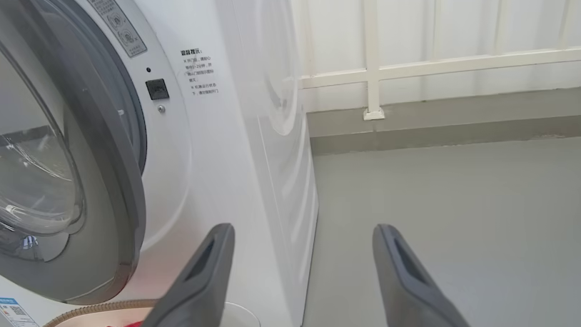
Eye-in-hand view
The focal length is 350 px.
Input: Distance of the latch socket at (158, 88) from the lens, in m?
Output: 0.375
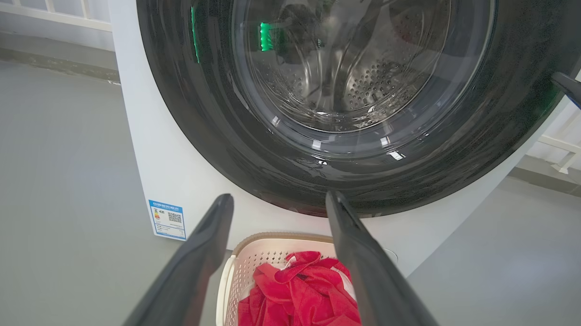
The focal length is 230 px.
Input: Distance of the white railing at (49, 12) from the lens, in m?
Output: 0.833
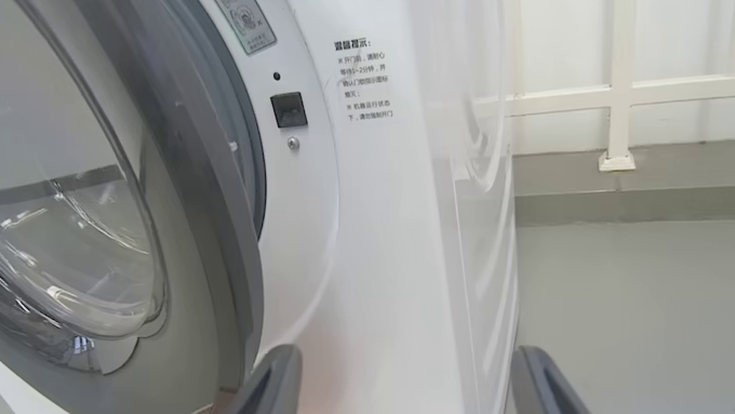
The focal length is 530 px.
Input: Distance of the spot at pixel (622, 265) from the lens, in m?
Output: 0.830
